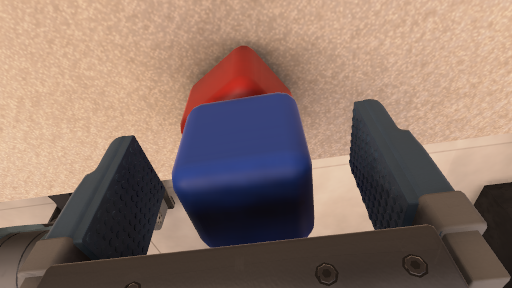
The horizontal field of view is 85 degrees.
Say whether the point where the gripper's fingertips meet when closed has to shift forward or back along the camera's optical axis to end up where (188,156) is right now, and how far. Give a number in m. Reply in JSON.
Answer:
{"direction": "back", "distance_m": 0.034}

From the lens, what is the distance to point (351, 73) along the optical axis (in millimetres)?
175

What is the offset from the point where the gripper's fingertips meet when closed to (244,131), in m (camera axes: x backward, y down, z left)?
(0.029, -0.008, 0.000)

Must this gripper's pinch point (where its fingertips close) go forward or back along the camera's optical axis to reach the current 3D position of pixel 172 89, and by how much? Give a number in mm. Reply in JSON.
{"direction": "forward", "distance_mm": 49}

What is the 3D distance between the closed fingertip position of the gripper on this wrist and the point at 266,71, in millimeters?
49

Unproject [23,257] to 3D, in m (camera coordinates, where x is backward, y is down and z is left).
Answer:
(-0.440, 0.179, 0.367)

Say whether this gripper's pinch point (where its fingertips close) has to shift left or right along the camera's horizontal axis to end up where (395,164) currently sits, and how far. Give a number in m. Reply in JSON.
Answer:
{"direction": "right", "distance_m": 0.047}

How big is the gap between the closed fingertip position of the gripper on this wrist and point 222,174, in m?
0.04

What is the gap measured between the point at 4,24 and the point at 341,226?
1.24 m

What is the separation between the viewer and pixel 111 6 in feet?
0.48

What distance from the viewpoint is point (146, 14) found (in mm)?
150

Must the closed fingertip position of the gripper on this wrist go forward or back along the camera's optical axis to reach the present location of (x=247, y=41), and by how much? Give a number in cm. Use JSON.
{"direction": "forward", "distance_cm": 2.9}

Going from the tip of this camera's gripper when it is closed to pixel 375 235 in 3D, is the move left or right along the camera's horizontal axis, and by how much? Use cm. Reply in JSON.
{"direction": "right", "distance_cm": 3.1}

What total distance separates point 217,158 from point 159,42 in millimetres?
101

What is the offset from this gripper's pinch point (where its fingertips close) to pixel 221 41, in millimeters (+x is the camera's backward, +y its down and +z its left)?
(-29, -62, 16)

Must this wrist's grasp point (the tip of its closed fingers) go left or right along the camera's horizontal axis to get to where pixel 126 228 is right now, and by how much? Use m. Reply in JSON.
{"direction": "left", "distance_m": 0.046}

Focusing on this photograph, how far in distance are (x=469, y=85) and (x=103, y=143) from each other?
0.26 metres

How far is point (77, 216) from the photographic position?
9.1 cm

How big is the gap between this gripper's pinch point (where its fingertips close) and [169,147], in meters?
0.10

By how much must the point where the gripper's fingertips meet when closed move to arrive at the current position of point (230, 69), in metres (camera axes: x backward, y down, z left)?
(-0.007, -0.040, 0.009)
